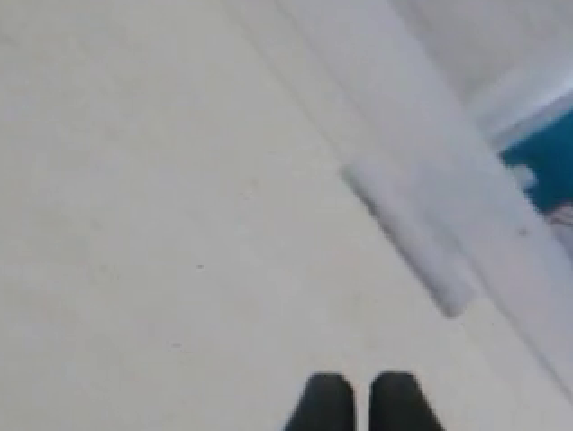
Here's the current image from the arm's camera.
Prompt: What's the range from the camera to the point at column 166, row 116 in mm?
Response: I'd estimate 305mm.

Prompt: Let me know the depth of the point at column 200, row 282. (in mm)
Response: It's roughly 303mm from the lens.

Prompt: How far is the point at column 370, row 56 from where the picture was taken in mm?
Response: Estimated at 309mm.

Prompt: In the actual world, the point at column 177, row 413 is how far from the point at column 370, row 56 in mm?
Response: Looks like 137mm.

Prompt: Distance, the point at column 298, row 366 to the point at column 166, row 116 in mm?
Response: That's roughly 96mm.

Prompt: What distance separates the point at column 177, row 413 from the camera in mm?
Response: Looks like 300mm.

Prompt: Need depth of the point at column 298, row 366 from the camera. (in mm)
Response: The depth is 303mm.

